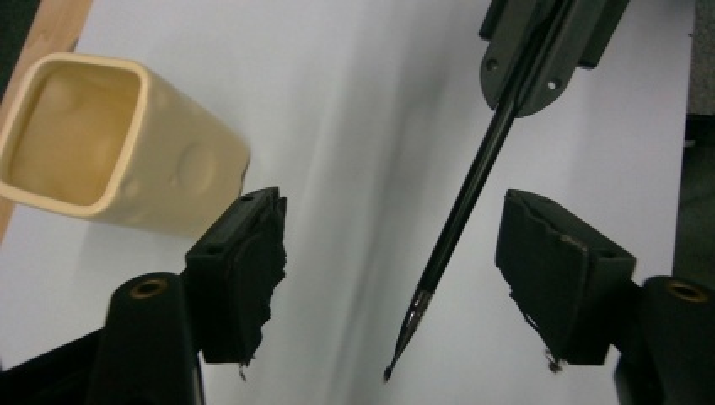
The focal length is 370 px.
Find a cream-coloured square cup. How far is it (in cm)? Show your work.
Pixel: (120, 156)
Opposite edges: (109, 221), (140, 64)
Size in pixels = √((140 - 109)² + (221 - 64)²) = 160 px
Real size ≈ 7.9 cm
Distance = focal length × real size / size in pixels = 370 × 7.9 / 160 = 18.3 cm
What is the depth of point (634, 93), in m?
0.24
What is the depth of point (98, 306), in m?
0.29
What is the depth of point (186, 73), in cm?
31.3
